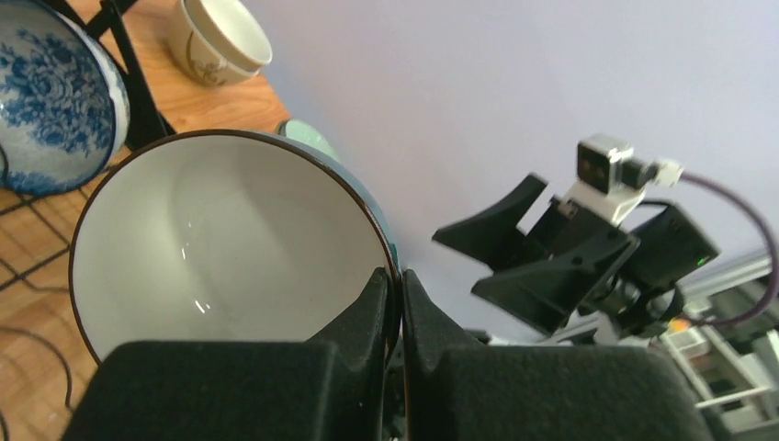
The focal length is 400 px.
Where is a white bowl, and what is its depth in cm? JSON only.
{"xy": [231, 243], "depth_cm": 16.8}
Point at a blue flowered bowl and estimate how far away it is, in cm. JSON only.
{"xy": [63, 94], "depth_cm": 27.1}
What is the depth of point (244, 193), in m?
0.159
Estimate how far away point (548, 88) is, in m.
0.677
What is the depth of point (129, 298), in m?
0.153
